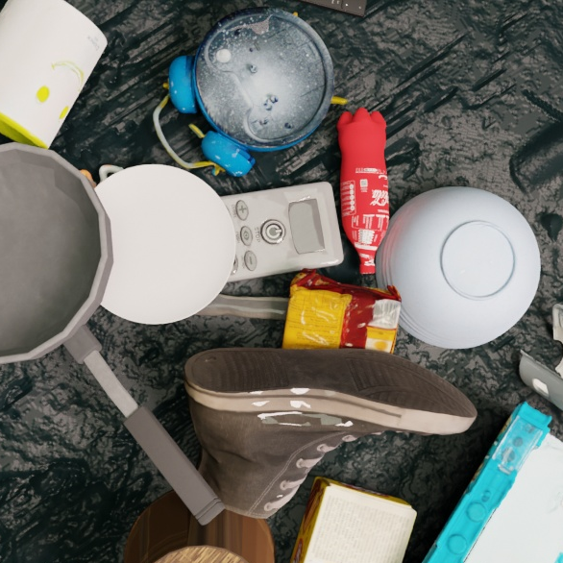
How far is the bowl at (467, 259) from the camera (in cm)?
77.2
